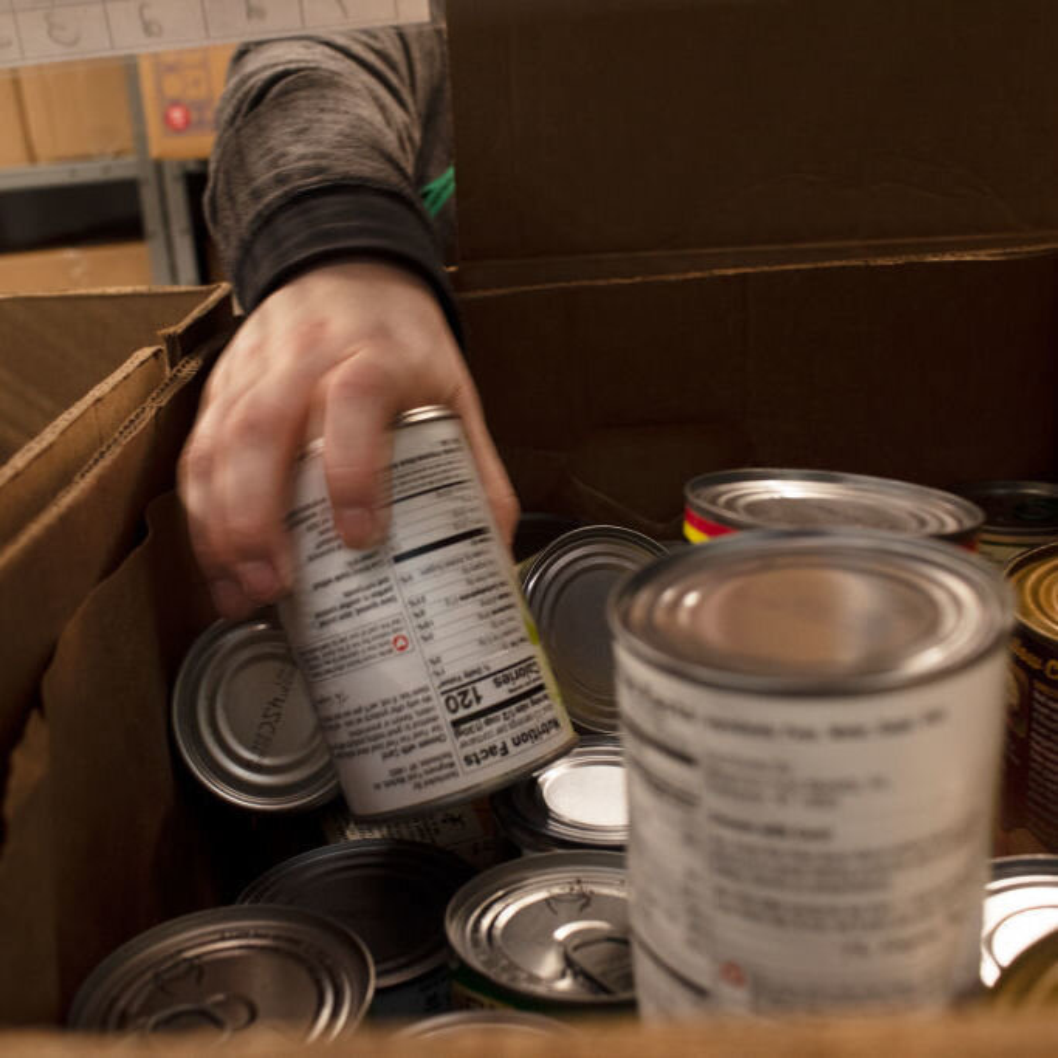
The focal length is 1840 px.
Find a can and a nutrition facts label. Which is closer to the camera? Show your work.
Can: at (810, 767), depth ~ 35.6 cm
Nutrition facts label: at (419, 638), depth ~ 46.3 cm
Comparison: 35.6 < 46.3
Closer to the camera: can
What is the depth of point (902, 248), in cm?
65.7
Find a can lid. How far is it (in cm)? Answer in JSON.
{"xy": [812, 611], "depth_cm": 39.3}
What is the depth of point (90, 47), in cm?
55.1
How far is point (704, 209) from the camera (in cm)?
64.8
